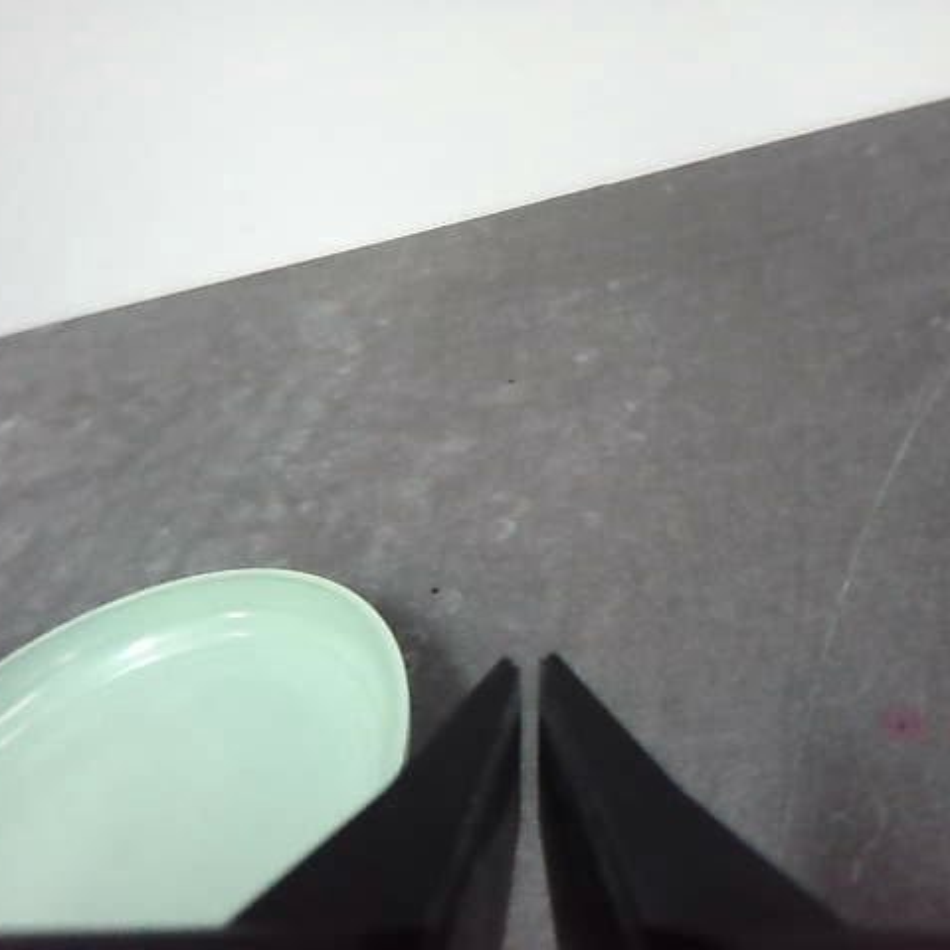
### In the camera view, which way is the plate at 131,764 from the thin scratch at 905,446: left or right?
Left

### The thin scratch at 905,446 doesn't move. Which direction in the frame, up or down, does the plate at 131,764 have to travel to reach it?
Up

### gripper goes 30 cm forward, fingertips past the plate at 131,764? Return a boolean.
True

